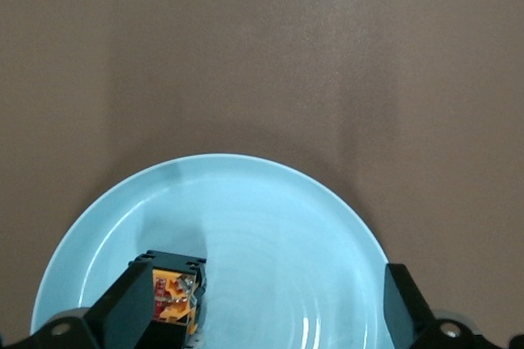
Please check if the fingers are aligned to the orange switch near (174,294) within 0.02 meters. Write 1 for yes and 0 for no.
0
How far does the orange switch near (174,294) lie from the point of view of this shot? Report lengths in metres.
0.19
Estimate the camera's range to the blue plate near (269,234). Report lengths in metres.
0.21
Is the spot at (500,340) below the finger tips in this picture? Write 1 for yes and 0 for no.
1
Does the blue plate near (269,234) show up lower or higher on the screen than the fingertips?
higher
